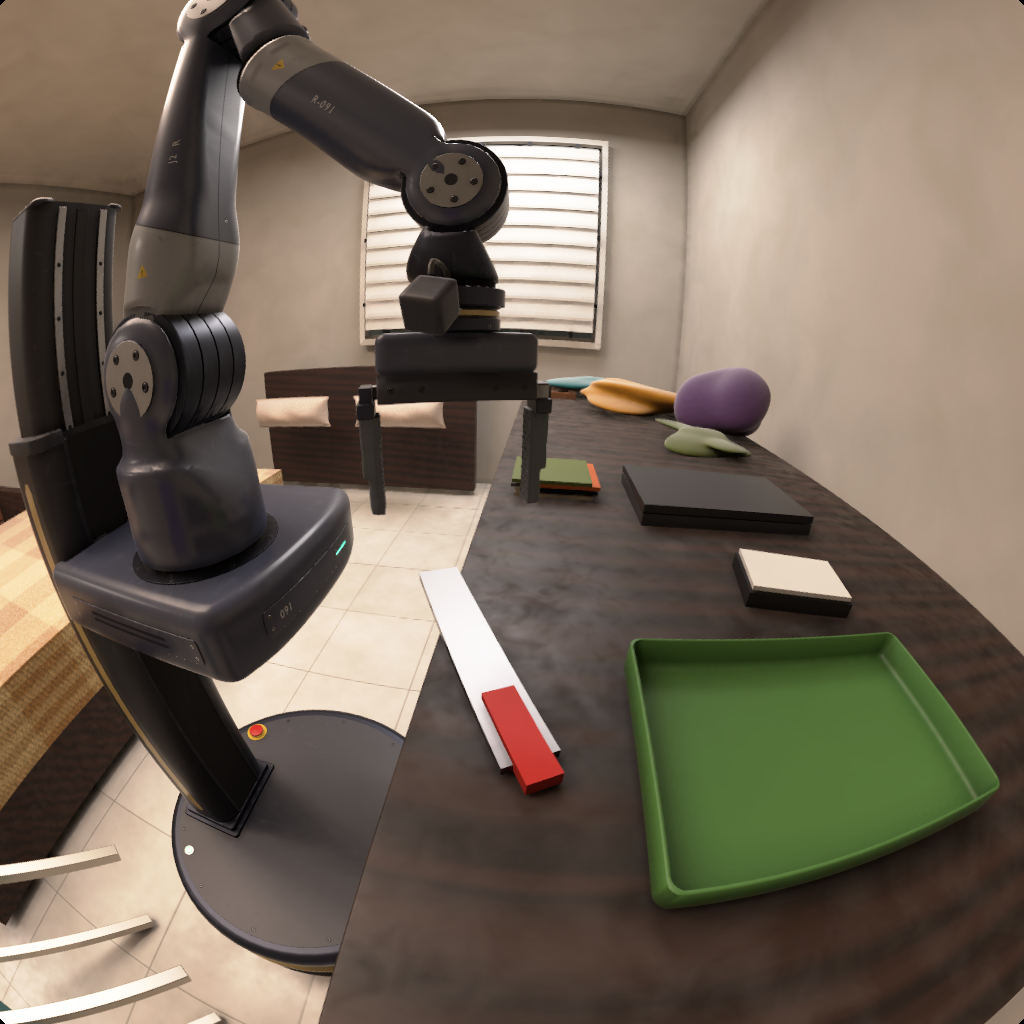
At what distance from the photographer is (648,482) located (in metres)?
0.645

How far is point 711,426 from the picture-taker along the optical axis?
3.636ft

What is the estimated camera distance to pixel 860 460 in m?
0.890

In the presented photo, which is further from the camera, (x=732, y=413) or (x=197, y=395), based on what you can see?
(x=732, y=413)

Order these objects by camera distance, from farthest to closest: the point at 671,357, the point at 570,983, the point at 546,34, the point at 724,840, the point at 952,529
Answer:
the point at 671,357, the point at 546,34, the point at 952,529, the point at 724,840, the point at 570,983

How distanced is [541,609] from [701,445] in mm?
724

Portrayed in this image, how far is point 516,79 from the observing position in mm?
1658

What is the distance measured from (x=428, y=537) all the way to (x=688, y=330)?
1.945 meters

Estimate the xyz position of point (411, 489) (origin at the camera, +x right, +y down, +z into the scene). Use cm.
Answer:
(-66.9, -15.0, 283.6)

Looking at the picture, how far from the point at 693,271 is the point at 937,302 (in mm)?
1900

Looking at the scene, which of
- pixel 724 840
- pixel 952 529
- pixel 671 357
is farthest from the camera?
pixel 671 357

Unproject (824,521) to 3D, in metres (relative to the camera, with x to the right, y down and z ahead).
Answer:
(0.537, 0.016, 0.613)

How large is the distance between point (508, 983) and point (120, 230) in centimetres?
483.8

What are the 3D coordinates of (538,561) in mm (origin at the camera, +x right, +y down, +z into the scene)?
(29, 55, 479)

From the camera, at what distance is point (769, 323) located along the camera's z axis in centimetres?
136.0

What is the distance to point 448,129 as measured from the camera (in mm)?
2017

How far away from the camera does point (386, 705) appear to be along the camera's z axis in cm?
118.4

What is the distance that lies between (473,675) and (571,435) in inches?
32.23

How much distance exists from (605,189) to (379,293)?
1543mm

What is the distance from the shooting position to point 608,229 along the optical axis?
224.6cm

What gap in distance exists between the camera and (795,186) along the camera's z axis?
98.8 cm

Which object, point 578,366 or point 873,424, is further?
point 578,366

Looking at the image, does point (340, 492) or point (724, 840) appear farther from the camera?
point (340, 492)
